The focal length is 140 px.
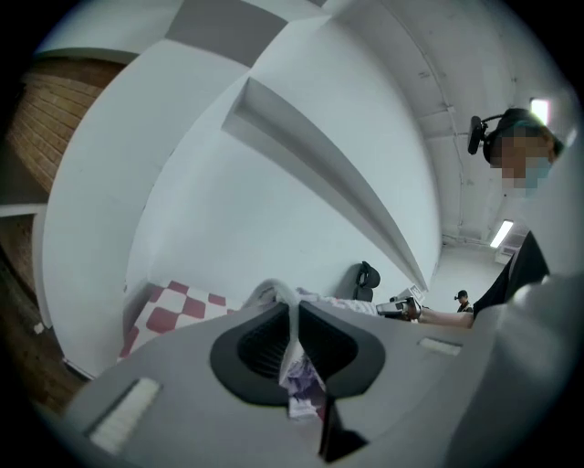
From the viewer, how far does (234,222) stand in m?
0.508

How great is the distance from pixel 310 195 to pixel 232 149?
1.315 feet

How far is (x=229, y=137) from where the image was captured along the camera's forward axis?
1.471 ft

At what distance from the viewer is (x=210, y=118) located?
300 mm

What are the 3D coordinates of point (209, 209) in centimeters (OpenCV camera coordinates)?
(-30.3, -8.6, 45.8)

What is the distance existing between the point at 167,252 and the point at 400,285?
7.568 feet

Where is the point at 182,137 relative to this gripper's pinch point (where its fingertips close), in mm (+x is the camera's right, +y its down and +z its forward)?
(-272, -285, 131)

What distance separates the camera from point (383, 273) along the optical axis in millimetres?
1175

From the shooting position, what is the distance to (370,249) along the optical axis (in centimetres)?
97.6

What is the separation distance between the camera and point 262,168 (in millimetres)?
530

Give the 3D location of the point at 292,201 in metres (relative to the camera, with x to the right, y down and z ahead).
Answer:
(0.002, -0.143, 0.613)

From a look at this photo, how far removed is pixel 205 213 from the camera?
1.488ft

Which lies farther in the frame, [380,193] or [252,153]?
[380,193]

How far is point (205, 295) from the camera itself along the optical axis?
412 millimetres

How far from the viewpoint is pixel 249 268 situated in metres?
0.558

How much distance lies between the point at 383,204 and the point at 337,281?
552 mm

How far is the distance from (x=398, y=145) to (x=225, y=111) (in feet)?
3.461

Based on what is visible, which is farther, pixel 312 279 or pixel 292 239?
pixel 312 279

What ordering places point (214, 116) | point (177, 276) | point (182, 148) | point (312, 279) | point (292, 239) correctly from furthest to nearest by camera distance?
point (312, 279)
point (292, 239)
point (177, 276)
point (214, 116)
point (182, 148)

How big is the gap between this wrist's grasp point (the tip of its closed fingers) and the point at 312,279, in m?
0.667

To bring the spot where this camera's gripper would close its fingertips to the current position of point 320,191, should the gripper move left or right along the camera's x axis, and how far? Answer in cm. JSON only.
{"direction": "right", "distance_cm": 13.9}

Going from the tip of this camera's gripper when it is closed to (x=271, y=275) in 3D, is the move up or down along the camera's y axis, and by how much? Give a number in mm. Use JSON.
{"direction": "down", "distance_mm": 142}

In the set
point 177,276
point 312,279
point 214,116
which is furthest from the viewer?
point 312,279

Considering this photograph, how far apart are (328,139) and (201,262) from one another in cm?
69.1

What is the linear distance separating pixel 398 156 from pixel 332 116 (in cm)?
62.2

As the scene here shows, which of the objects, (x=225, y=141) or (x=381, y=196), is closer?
(x=225, y=141)

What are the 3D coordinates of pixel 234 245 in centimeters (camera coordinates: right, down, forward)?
(-22.8, 4.8, 51.8)
